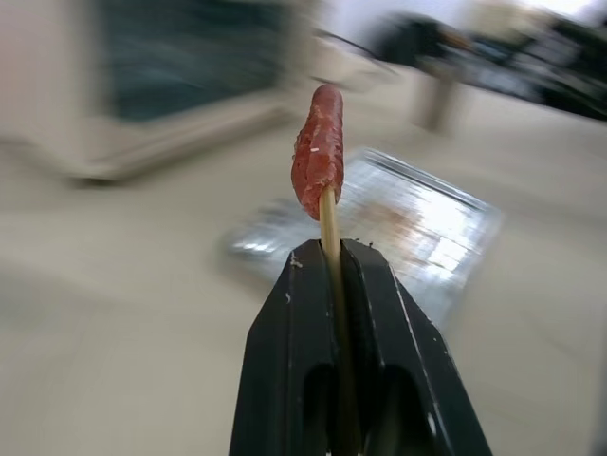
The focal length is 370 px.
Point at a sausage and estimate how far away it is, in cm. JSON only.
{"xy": [317, 170], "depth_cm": 11.7}
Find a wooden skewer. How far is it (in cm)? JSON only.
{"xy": [344, 436], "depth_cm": 6.5}
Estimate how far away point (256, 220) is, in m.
0.282
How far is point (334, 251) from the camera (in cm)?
9.0
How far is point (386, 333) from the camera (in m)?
0.061
